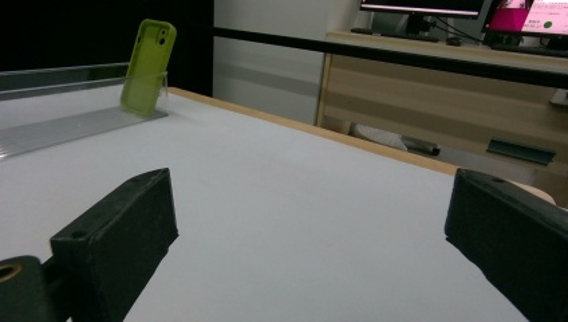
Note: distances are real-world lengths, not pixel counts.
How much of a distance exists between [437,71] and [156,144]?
4.168 feet

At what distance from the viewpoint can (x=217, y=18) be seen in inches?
66.95

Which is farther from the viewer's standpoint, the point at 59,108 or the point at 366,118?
the point at 366,118

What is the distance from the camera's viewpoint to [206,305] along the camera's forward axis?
7.28 inches

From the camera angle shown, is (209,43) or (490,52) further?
(209,43)

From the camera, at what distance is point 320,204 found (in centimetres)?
29.8

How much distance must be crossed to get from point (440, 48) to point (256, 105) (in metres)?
1.01

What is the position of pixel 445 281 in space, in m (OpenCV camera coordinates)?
(0.124, 0.092, 0.220)

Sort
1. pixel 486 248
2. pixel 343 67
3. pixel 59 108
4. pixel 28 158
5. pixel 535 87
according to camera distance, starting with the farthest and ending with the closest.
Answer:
pixel 343 67, pixel 535 87, pixel 59 108, pixel 28 158, pixel 486 248

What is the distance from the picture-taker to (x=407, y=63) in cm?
102.0

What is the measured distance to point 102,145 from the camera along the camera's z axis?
1.227 feet

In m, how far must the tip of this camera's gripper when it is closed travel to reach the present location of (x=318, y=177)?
0.24

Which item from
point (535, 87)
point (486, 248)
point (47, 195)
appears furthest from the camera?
point (535, 87)

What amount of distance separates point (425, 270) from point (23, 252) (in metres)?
0.30

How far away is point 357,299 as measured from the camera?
0.20m

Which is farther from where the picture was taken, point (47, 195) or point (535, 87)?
point (535, 87)

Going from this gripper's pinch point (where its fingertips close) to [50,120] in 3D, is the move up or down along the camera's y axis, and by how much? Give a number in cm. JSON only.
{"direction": "up", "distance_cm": 5.6}

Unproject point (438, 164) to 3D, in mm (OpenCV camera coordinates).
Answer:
(248, 6, 464)

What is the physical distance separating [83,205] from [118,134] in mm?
175

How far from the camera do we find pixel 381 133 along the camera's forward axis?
6.383 feet

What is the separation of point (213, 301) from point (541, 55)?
1549 mm

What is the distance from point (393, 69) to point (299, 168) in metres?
1.19

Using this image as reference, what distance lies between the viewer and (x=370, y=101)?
1465mm

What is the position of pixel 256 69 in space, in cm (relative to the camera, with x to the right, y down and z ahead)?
(-15.7, -53.6, 170.8)

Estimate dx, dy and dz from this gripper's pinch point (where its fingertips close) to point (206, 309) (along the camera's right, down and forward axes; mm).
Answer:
(-57, 87, 70)

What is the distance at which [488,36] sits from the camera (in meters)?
1.47

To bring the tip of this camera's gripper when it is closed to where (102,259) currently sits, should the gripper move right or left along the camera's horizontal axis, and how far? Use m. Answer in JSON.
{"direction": "left", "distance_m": 0.047}
